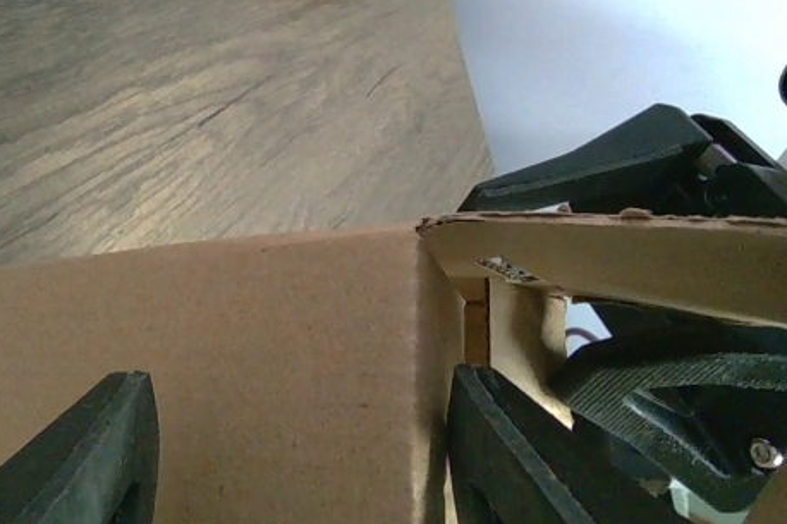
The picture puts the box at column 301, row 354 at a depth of 4 inches.
